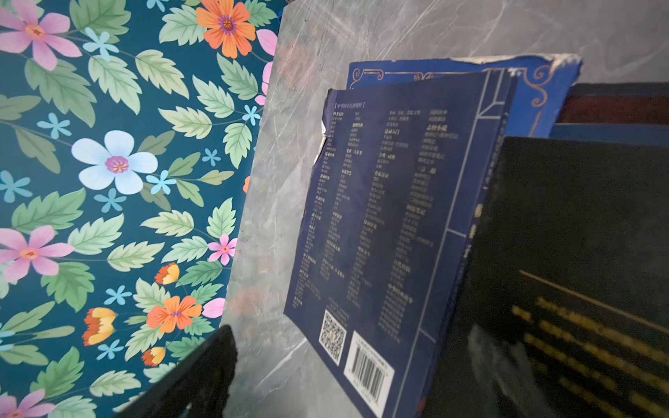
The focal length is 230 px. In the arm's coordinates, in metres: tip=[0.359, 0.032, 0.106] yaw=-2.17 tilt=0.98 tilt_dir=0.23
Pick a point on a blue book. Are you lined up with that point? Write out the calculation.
Blue book: at (380, 217)
Spot straight below the gripper: (410, 313)
Offset right in the image ≈ -0.019 m
Offset up in the image ≈ 0.050 m
Image right, in the arm's axes = (cos(yaw), sin(yaw)) = (cos(-2.17), sin(-2.17)) = (-0.564, -0.826)
Image up, in the arm's axes = (-sin(yaw), cos(yaw)) = (0.826, -0.564)
Move = offset right * image right + offset up * image up = -0.019 * (-0.564, -0.826) + 0.050 * (0.826, -0.564) = (0.052, -0.013) m
Goal = tip + move = (0.359, 0.032) + (0.052, -0.013) = (0.411, 0.019) m
Length of the move = sqrt(0.052^2 + (-0.013)^2) = 0.054 m
Lined up (within 0.02 m)? 0.054 >= 0.02, so no
